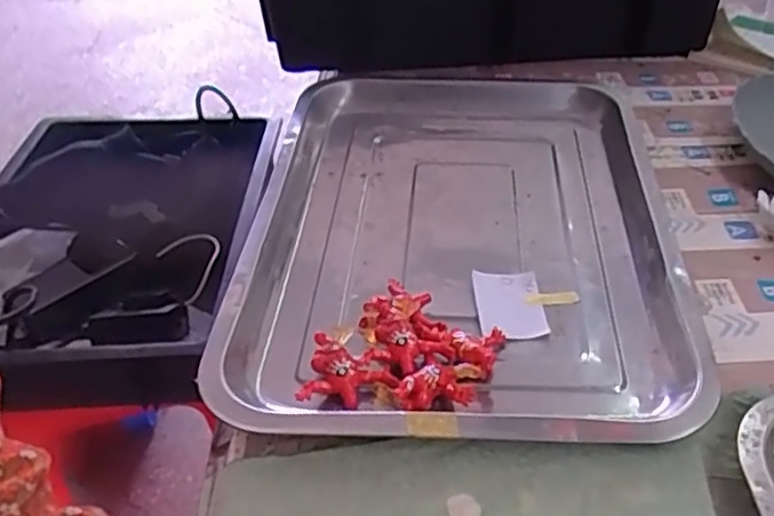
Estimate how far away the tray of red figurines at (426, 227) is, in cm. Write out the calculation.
Edges: (198, 368), (715, 368)
Real size ≈ 34.0 cm
Size in pixels = 715 - 198 = 517 px
Focal length ≈ 710 px
Distance = focal length × real size / size in pixels = 710 × 34.0 / 517 = 46.7 cm
